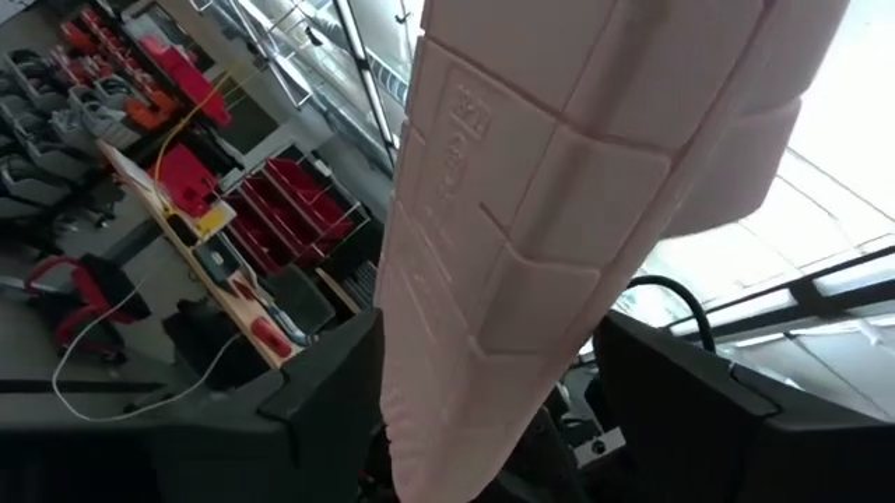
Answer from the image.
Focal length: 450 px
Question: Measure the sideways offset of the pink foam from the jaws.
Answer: Just about 15 mm to the right.

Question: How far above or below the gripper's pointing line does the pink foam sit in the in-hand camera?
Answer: Target offset 52 mm up.

